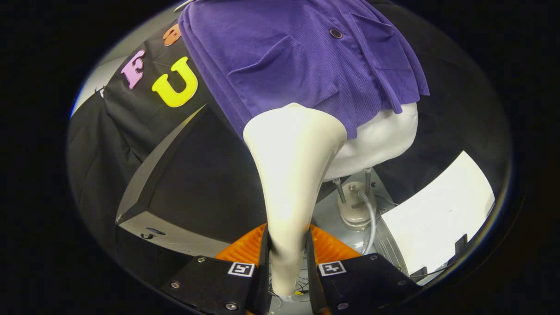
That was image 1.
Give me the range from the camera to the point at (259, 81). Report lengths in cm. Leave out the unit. 21.1
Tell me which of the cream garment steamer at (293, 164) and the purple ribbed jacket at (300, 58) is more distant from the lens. purple ribbed jacket
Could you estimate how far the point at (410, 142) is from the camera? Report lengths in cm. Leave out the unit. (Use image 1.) 27.1
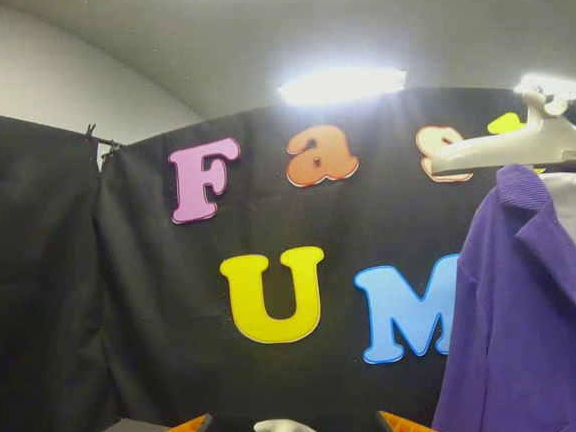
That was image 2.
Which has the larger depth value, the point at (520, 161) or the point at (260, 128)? point at (260, 128)
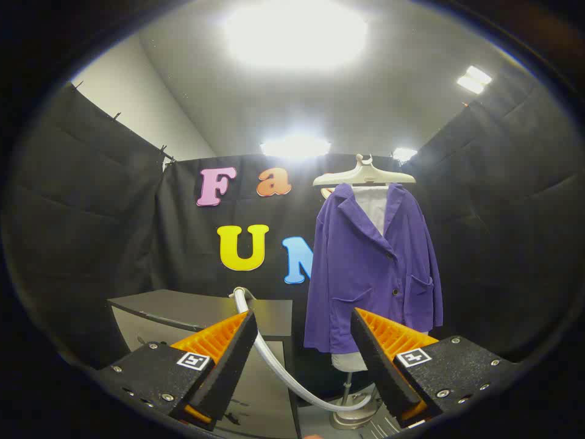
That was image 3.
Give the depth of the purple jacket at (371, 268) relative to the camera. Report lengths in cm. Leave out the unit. 53.0
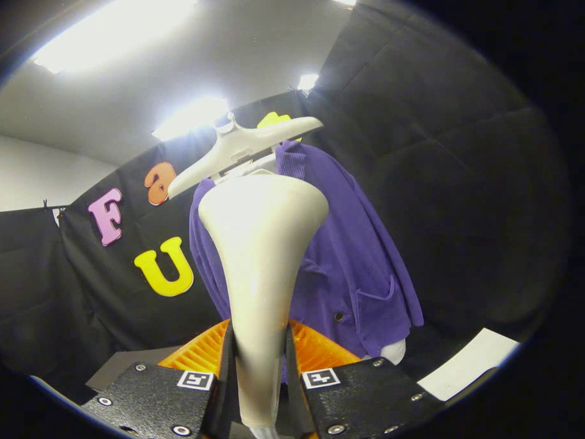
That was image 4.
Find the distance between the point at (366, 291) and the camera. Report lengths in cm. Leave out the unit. 36.2
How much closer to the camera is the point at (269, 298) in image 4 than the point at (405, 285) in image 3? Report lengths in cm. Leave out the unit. 36.5
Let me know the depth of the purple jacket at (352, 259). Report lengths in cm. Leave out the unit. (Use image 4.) 37.1
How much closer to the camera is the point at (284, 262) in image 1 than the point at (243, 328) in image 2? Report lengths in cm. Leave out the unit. 80.9
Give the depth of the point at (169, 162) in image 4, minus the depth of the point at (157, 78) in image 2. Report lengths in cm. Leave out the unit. -156.8
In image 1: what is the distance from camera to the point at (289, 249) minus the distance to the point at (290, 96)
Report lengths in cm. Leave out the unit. -12.5
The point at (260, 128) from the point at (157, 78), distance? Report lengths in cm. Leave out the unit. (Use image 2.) 208.0
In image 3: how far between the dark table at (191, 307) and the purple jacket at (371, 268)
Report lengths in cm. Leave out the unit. 54.7
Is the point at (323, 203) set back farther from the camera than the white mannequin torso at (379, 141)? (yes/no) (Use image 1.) Yes
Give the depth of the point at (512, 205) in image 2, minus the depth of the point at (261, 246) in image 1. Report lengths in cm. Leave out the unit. 21.6
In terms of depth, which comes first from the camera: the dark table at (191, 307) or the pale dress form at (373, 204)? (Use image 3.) dark table
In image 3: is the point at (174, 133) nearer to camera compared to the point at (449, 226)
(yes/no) No
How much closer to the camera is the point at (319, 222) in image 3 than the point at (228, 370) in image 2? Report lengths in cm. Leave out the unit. 26.0
